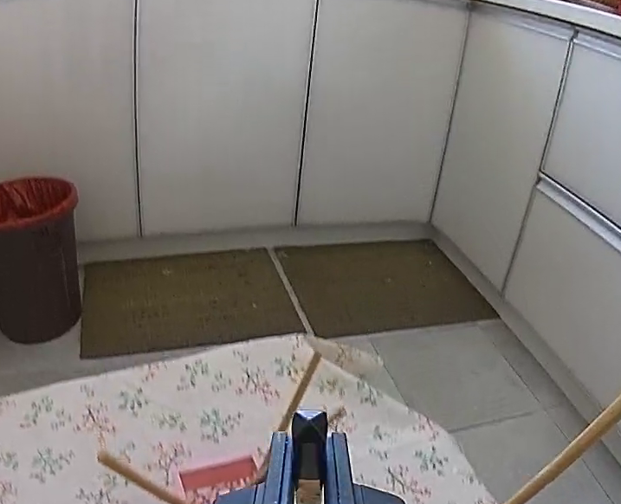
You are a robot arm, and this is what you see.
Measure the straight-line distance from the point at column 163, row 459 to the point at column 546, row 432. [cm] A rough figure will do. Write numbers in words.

Seventy-eight centimetres

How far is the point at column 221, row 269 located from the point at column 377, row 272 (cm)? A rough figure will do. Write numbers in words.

Forty-one centimetres

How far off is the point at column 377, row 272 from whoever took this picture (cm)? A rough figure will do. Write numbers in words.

One hundred forty-one centimetres

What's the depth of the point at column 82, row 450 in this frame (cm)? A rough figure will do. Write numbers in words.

Fifty-two centimetres

